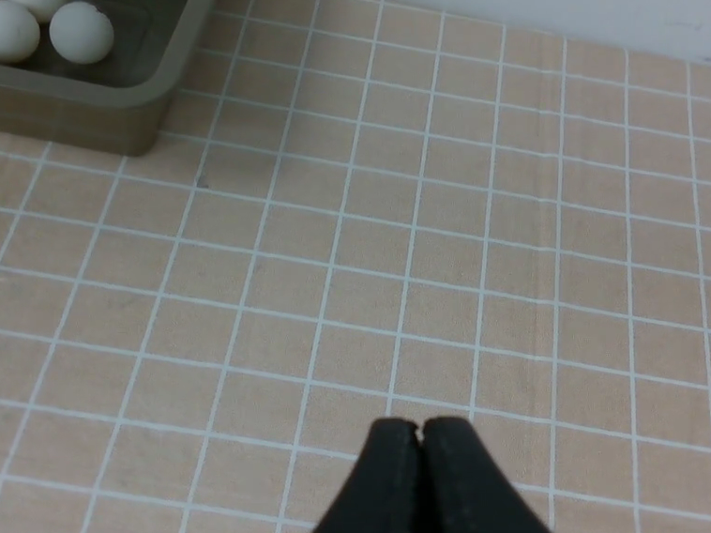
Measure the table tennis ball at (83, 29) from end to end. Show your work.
True size: about 3.8 cm
Edges: (63, 56), (98, 11)
Size in the image = sqrt((98 - 63)^2 + (56 - 11)^2) = 57 px
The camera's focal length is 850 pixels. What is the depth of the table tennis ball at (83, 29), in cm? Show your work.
Distance = focal length * true size / size in the image = 850 * 3.8 / 57 = 56.7 cm
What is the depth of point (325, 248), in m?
0.53
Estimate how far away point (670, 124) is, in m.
0.62
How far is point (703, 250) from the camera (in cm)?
56.7
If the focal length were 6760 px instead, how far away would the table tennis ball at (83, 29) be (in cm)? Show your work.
Distance = focal length * true size / size in the image = 6760 * 3.8 / 57 = 450.7 cm
